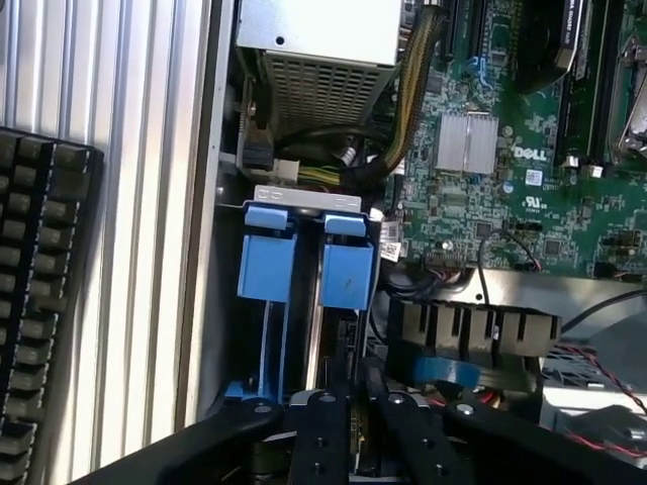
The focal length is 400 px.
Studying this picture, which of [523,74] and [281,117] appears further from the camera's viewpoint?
[523,74]

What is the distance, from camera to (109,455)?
0.330 metres

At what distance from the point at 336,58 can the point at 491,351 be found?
0.189 metres

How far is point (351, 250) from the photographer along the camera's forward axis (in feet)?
0.549

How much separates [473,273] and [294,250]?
0.659 feet

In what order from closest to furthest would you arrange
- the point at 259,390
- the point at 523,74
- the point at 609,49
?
1. the point at 259,390
2. the point at 523,74
3. the point at 609,49

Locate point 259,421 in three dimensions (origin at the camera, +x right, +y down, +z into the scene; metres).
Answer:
(-0.016, 0.045, 0.101)

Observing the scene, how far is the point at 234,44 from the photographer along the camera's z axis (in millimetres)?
154

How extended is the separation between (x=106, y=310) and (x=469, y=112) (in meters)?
0.326

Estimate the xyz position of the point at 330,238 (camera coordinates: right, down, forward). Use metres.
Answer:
(0.003, -0.004, 0.175)

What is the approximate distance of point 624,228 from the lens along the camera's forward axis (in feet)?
1.045

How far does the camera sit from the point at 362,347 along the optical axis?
177 millimetres

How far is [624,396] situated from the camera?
0.767ft

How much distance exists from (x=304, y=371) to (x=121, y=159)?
0.238m

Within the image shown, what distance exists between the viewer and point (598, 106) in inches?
11.94

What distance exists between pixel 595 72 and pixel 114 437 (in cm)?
46.7

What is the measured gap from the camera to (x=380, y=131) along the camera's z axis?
23.1 centimetres

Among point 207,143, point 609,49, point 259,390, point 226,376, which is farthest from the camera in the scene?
point 609,49

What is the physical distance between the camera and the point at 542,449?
8.8 centimetres

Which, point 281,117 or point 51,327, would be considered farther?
point 51,327

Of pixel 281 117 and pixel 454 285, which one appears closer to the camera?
pixel 281 117

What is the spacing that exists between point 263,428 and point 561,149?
1.018 ft

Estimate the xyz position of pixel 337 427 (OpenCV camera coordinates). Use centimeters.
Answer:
(0.4, 4.5, 9.8)
